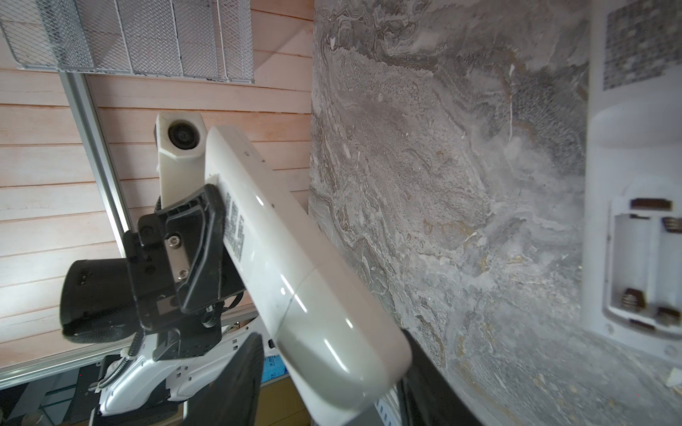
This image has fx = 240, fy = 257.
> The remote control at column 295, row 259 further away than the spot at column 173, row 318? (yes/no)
No
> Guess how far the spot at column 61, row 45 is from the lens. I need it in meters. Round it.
0.38 m
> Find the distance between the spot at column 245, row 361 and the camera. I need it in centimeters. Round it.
8 cm
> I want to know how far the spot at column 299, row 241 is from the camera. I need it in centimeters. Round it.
8 cm
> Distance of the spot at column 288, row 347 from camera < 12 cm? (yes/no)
Yes
